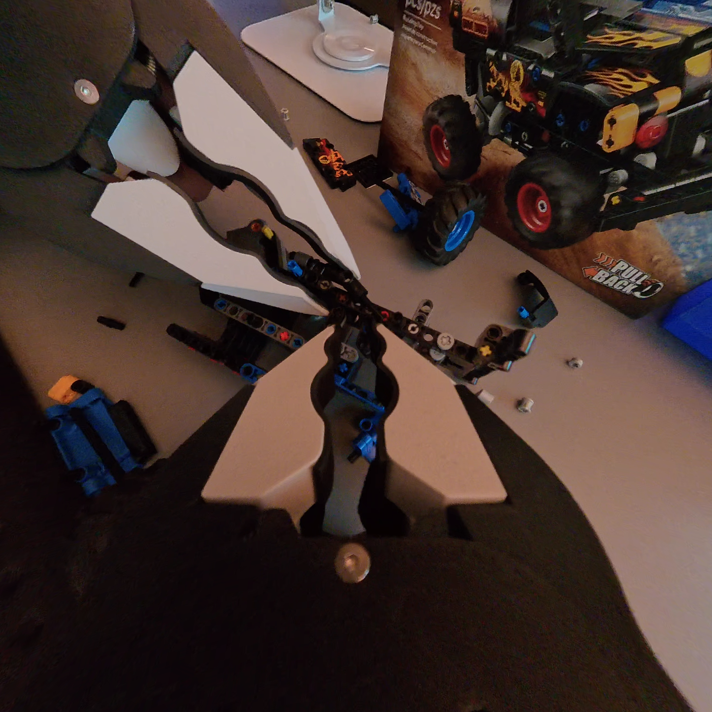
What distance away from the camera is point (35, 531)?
0.440ft

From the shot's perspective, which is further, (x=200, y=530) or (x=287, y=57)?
(x=287, y=57)

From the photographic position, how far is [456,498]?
0.063 meters

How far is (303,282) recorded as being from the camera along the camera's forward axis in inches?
6.02

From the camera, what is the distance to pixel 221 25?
101mm

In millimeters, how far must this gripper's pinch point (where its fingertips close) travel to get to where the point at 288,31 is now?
440

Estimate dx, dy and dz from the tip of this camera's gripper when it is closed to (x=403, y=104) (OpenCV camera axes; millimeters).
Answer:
(37, -182, 82)

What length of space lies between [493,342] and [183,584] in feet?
0.389

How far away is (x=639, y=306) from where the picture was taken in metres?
0.224

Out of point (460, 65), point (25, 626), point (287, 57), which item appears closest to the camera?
point (25, 626)

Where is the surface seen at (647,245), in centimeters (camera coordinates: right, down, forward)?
(19.0, -7.2, 19.4)

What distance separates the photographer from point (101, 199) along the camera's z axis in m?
0.106

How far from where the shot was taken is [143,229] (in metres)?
0.113

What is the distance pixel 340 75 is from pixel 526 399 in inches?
15.36

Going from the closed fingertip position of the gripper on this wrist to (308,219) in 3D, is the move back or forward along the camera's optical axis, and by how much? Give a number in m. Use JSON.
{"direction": "back", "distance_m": 0.018}

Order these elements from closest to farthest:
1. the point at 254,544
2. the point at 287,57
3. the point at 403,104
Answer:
the point at 254,544
the point at 403,104
the point at 287,57

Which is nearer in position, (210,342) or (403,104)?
(210,342)

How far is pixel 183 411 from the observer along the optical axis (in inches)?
7.10

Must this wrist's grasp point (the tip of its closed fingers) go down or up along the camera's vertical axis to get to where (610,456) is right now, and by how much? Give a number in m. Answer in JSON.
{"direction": "down", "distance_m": 0.079}

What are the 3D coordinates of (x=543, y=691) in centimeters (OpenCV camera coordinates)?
(2.4, 4.2, 3.8)

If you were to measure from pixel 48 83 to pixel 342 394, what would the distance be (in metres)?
0.170

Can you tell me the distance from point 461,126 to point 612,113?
0.090m

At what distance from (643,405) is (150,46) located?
1.037 feet

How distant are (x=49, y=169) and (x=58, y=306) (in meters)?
0.144

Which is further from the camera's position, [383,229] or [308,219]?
[383,229]

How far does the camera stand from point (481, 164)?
22.6 centimetres

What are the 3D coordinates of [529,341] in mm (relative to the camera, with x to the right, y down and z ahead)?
(62, -5, 107)
